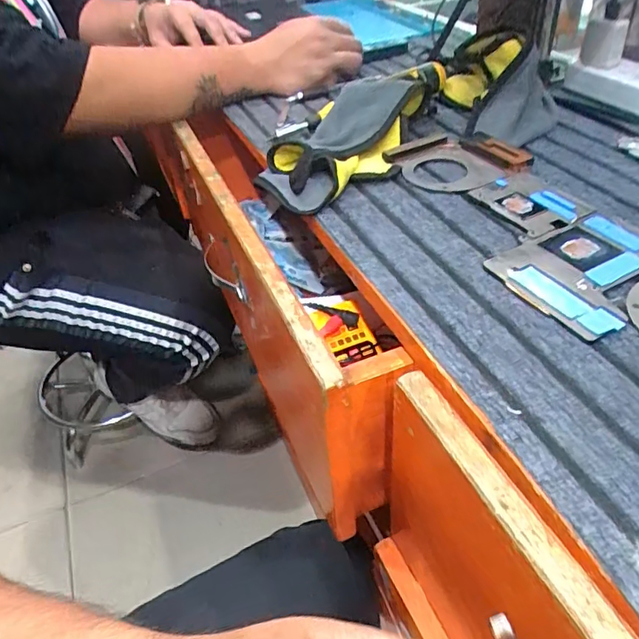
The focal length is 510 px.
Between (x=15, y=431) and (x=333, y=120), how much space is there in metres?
1.17

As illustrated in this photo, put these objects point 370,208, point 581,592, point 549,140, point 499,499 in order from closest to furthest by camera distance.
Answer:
1. point 581,592
2. point 499,499
3. point 370,208
4. point 549,140

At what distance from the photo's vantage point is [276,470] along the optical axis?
114.5cm

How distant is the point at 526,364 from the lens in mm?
304

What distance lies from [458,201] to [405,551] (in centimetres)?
30.7

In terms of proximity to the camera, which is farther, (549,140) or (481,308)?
(549,140)

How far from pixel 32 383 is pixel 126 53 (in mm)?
980

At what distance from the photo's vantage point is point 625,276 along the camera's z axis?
1.147ft

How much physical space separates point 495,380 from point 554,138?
346 mm

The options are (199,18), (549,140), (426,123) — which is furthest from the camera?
(199,18)

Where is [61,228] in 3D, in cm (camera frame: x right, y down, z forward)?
(-36.6, -13.0, 72.9)

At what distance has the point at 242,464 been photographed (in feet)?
3.81

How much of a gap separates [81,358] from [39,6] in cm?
75.7

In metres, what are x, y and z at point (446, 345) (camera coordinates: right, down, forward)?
(0.079, 0.016, 0.318)

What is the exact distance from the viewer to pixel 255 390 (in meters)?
1.30

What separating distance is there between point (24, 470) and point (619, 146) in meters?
1.31

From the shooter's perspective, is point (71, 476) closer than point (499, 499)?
No

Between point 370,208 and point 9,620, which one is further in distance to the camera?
point 370,208

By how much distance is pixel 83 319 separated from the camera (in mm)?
731

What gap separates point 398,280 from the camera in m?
0.37

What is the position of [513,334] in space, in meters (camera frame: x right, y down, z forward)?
(0.122, 0.010, 0.322)

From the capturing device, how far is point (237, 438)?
1.19 m

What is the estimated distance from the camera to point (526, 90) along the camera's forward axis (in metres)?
0.52
